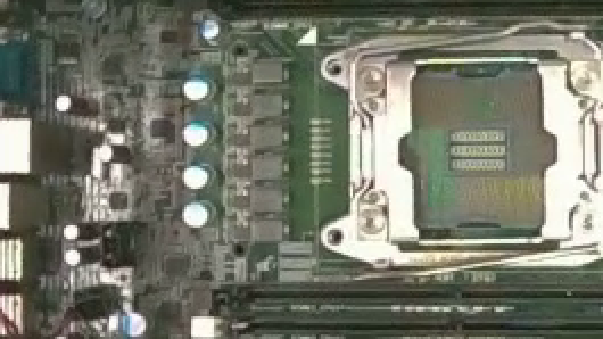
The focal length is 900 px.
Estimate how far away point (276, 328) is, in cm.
29.6
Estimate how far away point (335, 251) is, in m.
0.297
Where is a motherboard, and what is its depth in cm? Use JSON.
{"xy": [399, 160], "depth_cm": 29.2}
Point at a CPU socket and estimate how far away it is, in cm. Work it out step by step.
Location: (481, 130)
Edge pixels: (477, 35), (480, 261)
Size in pixels = sqrt((480 - 477)^2 + (261 - 35)^2) = 226 px
Real size: about 7.4 cm
Depth = focal length * real size / size in pixels = 900 * 7.4 / 226 = 29.5 cm
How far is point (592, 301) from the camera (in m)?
0.292
